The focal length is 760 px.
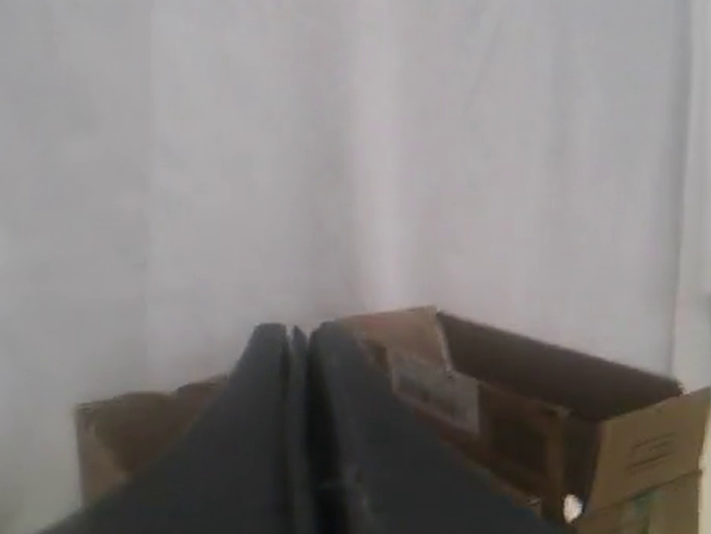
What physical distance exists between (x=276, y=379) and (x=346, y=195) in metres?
0.717

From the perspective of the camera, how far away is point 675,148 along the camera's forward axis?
105.2cm

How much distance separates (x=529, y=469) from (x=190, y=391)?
35.4 cm

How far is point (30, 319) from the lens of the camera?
67.0 centimetres

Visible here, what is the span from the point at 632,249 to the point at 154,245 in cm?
64.4

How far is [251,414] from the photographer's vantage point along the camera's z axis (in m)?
0.087

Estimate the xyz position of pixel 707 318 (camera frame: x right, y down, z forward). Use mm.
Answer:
(494, 70, 1128)

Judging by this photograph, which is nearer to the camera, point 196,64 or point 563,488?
point 563,488

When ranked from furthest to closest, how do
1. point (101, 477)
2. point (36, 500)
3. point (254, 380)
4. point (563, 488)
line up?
point (36, 500)
point (101, 477)
point (563, 488)
point (254, 380)

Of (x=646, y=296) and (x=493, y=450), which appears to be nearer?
(x=493, y=450)

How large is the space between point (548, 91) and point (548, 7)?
98mm

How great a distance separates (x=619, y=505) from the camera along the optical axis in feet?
1.703

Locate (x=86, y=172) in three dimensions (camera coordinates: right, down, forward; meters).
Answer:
(-0.241, -0.085, 0.671)

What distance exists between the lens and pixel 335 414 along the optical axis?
90 millimetres

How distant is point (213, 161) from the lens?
728mm

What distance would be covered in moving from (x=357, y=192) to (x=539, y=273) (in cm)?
28.3

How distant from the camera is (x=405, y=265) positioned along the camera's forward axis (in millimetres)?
861

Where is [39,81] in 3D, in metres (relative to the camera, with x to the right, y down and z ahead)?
(-0.271, -0.159, 0.638)

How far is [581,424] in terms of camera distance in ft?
1.601

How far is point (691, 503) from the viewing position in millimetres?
575

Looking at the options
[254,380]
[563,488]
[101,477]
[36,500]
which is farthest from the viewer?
[36,500]

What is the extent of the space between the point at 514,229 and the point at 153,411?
475 millimetres

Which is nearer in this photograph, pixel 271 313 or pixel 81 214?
pixel 81 214
